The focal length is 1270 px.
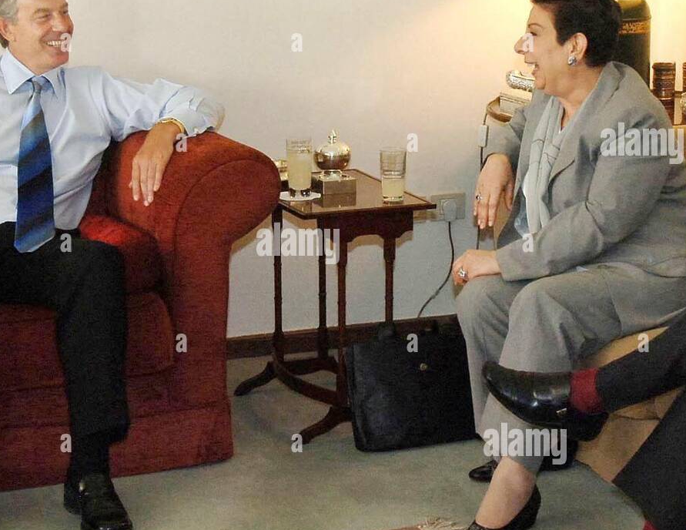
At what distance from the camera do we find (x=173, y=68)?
11.3ft

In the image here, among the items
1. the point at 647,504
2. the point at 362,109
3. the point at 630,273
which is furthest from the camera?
the point at 362,109

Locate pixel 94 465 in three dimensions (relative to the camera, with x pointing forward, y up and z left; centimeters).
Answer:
(261, -42, 52)

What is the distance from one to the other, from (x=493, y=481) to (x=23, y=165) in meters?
1.27

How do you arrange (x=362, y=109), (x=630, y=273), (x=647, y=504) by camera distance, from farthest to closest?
(x=362, y=109), (x=630, y=273), (x=647, y=504)

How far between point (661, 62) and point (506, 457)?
1.69 metres

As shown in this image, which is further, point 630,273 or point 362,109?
point 362,109

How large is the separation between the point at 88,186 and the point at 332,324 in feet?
3.35

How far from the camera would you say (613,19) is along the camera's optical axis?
2.64 m

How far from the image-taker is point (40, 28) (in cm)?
286

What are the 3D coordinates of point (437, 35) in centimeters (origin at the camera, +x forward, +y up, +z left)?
(370, 67, -27)

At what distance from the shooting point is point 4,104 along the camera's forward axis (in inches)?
115

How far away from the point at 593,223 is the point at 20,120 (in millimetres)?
1325

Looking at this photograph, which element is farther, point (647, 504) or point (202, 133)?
point (202, 133)

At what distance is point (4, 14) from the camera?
2.87 m

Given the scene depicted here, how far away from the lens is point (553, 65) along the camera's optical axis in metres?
2.65

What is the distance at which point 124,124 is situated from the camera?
10.0 feet

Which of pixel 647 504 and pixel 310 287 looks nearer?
pixel 647 504

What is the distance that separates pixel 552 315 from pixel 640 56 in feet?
4.00

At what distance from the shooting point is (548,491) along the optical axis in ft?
9.15

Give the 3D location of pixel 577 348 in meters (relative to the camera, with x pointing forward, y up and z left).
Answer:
(2.54, -0.17, -0.47)

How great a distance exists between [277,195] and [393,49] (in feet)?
3.21

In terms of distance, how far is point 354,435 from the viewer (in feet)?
9.89
